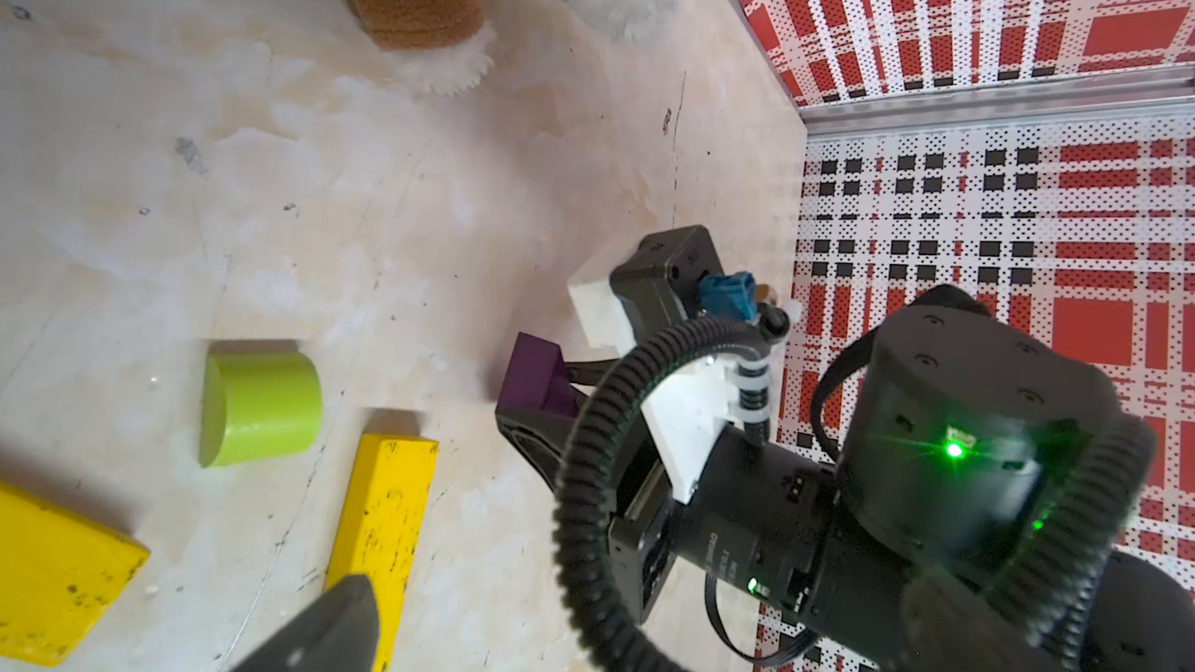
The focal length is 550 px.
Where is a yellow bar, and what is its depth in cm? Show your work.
Location: (386, 514)
Edge pixels: (334, 543), (413, 561)
Span in pixels = √((413 − 334)² + (561 − 543)²) = 81 px
Actual span ≈ 3.2 cm
Depth = focal length × actual span / span in pixels = 550 × 3.2 / 81 = 21.7 cm
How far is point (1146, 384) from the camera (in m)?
0.577
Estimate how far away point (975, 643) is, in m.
0.076
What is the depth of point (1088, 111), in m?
0.628
